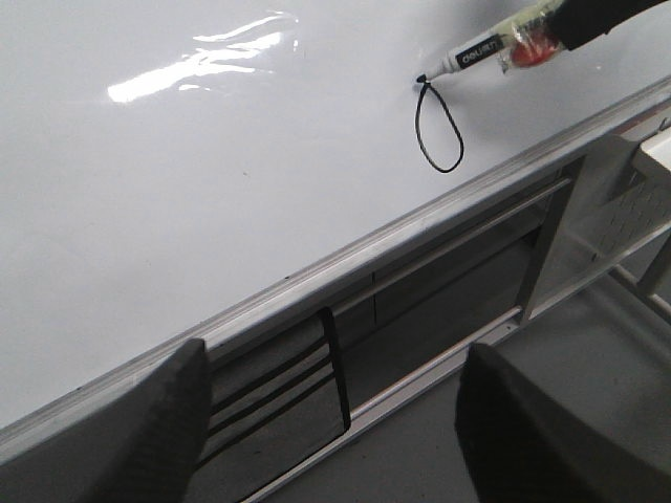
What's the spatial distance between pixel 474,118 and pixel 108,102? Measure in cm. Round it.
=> 24 centimeters
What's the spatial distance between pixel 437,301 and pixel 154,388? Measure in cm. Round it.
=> 124 centimeters
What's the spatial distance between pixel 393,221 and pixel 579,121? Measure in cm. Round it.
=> 18 centimeters
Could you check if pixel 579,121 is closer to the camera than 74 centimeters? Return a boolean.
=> True
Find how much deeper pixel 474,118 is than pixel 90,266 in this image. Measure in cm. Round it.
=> 9 centimeters
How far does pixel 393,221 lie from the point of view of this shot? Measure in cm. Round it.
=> 37 centimeters
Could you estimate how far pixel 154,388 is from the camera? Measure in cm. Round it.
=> 9 centimeters
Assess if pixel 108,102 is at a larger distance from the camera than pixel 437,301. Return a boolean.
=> False
